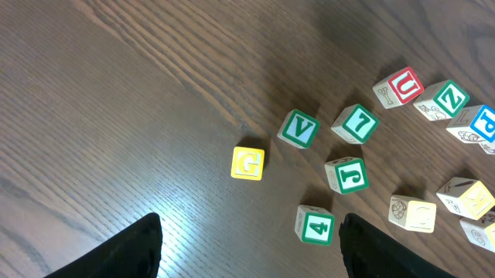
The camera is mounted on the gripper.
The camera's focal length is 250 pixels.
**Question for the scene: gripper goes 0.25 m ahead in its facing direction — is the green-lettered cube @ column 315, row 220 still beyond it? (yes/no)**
no

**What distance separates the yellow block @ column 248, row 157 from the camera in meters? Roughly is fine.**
approximately 0.24 m

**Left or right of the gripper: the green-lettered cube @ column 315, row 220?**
right

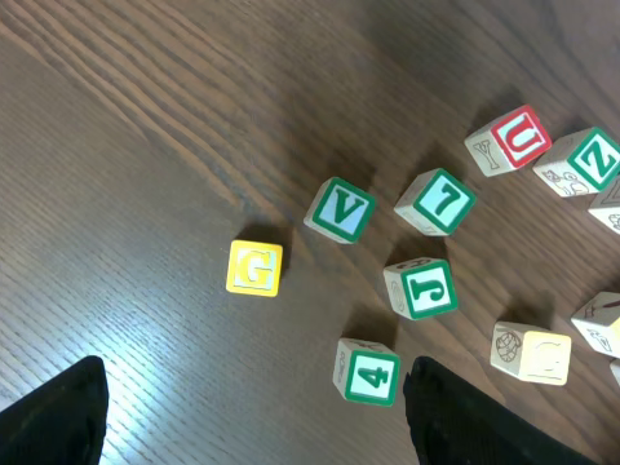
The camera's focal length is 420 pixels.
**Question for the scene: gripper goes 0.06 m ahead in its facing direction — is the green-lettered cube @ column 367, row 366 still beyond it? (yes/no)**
yes

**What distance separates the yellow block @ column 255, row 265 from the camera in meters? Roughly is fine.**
approximately 0.24 m

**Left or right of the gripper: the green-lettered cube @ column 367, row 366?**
right

